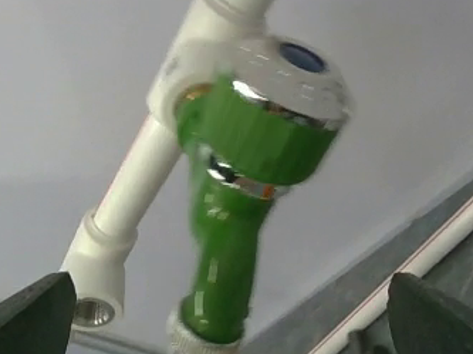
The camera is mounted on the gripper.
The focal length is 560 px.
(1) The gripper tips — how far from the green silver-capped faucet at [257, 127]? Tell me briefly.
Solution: Measured from the fingertips, the green silver-capped faucet at [257, 127] is 0.043 metres away.
